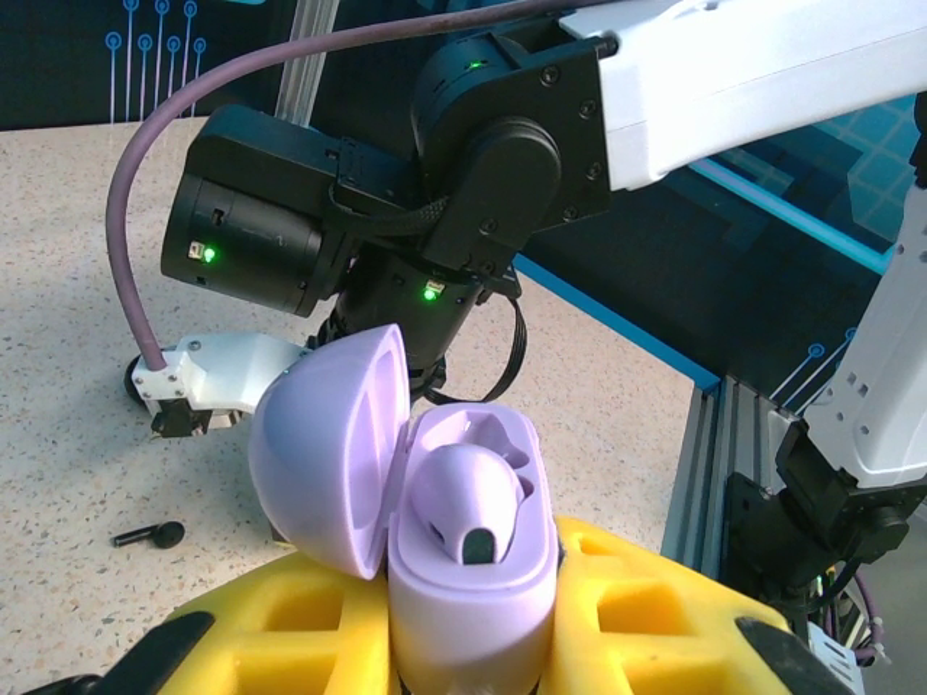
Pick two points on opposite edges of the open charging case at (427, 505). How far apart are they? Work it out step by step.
True size ~ 4.6 cm
Edge pixels: (304, 358), (548, 649)
Size in pixels = sqrt((548 - 304)**2 + (649 - 358)**2) = 380 px
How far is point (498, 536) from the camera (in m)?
0.062
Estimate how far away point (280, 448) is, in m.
0.065
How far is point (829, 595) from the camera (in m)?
0.445
